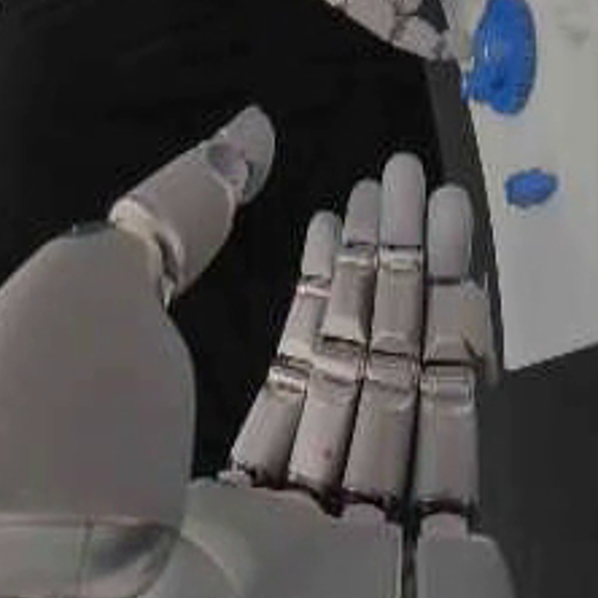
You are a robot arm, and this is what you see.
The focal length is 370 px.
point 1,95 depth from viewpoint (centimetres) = 96
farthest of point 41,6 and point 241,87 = point 41,6
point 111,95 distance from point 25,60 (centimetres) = 54
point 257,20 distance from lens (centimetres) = 85
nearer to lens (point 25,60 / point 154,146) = point 154,146
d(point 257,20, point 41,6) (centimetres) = 98
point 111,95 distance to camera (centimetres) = 87
